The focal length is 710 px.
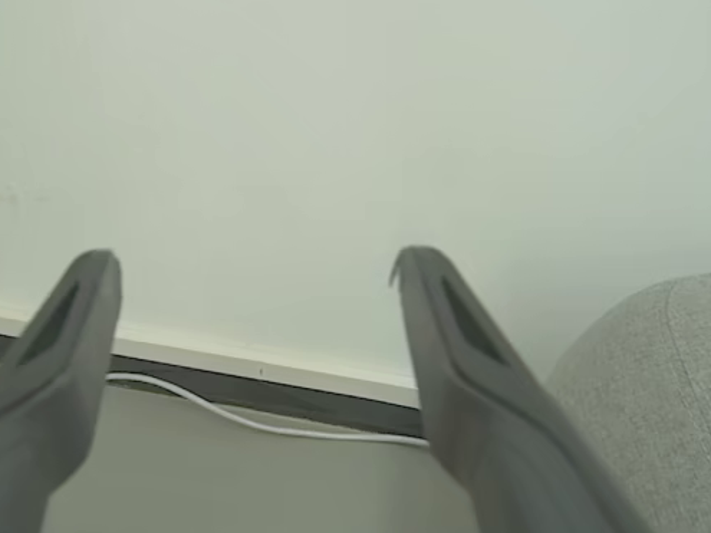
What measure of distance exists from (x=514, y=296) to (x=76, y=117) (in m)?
0.383

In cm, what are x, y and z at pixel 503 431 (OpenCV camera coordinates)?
(1.6, 1.8, 8.4)

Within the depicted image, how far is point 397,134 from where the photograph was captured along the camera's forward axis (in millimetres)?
524

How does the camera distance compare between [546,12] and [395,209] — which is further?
[395,209]

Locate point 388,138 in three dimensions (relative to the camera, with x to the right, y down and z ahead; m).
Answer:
(0.024, -0.095, 0.528)

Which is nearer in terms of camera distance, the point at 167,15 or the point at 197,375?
the point at 167,15

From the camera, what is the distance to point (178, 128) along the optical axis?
0.543 m

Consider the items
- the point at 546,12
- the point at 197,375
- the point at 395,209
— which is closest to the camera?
the point at 546,12

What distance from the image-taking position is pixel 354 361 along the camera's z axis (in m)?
0.661

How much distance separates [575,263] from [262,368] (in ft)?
0.946

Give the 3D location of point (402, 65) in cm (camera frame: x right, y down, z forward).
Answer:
(3.3, -14.0, 49.3)

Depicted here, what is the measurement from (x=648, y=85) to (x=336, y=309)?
0.294 m

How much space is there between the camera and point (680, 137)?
1.639ft

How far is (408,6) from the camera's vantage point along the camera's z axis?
18.49 inches

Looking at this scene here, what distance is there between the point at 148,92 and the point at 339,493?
37.0 centimetres

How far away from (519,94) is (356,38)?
116 mm

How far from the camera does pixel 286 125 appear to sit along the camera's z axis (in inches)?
20.97

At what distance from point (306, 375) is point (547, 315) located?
0.716 feet

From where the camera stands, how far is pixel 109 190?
586 mm

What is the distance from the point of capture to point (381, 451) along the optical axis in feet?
2.179

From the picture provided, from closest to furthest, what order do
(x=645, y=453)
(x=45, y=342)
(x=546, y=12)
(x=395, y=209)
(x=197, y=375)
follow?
(x=45, y=342) → (x=645, y=453) → (x=546, y=12) → (x=395, y=209) → (x=197, y=375)

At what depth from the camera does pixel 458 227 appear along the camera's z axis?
22.19 inches
